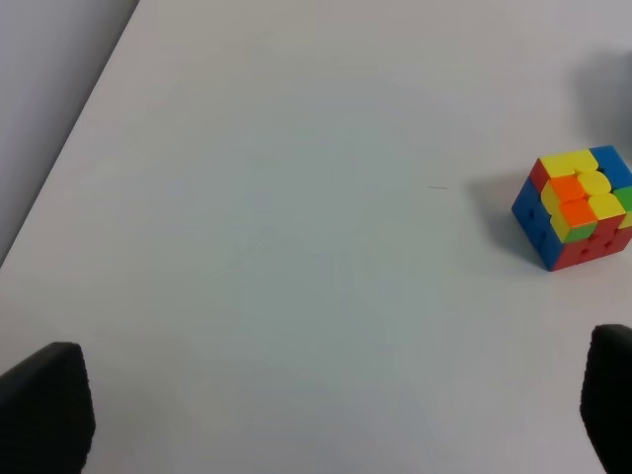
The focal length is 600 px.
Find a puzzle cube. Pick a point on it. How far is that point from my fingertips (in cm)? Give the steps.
Where the fingertips would meet: pixel (337, 378), depth ≈ 12.0 cm
Puzzle cube: pixel (571, 207), depth ≈ 37.7 cm
Ahead = object depth − fingertip depth = 37.7 − 12.0 = 25.7 cm
Right of the fingertips ≈ 15.3 cm
Down from the fingertips ≈ -4.7 cm
Straight-line distance = √(ahead² + right² + down²) = √(25.7² + 15.3² + (-4.7)²) = 30.3 cm
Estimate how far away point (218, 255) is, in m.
0.420
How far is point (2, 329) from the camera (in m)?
0.390
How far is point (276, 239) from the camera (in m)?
0.427
